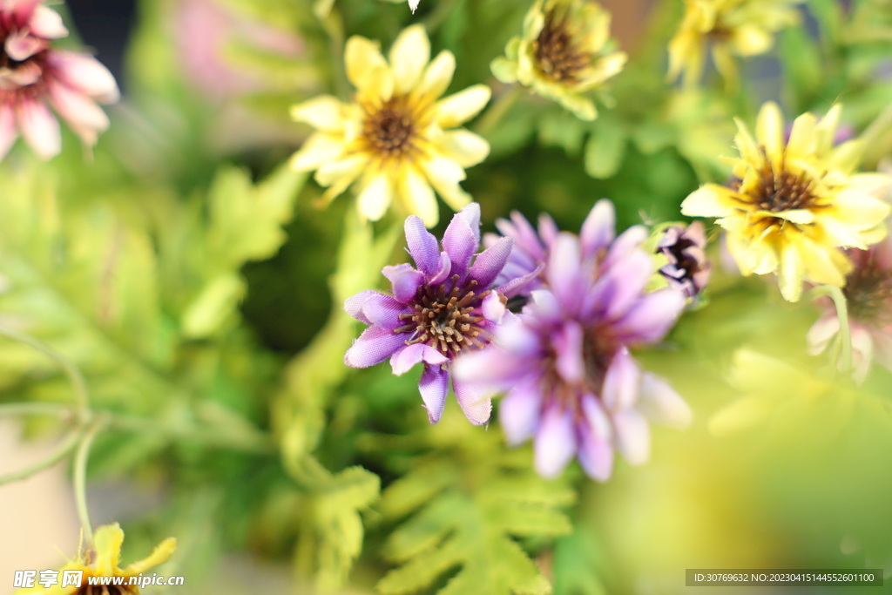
Depth-wise, of the dark purple flower bud and the small yellow flower @ <395, 131>, the nearer is the dark purple flower bud.
Between the purple flower @ <584, 352> and point <471, 54>, the one more in the foreground is the purple flower @ <584, 352>.
Taking depth into account, point <471, 54> and the flower center disc @ <445, 317> are 9 centimeters apart.
The straight-line distance between the purple flower @ <584, 352> and the dark purple flower bud @ <685, 258> is 4 centimeters.
